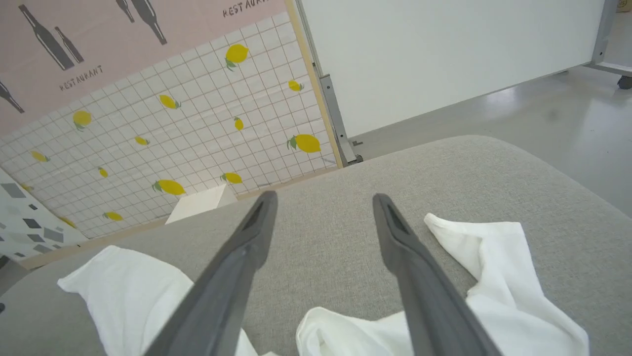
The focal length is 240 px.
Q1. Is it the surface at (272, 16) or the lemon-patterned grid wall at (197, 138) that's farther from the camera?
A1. the lemon-patterned grid wall at (197, 138)

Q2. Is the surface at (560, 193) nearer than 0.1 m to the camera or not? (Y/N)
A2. N

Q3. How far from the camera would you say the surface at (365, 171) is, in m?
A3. 0.410 m

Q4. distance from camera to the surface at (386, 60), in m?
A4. 0.930 m

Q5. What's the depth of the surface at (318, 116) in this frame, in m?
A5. 0.848 m

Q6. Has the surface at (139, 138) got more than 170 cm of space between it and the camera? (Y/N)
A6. N

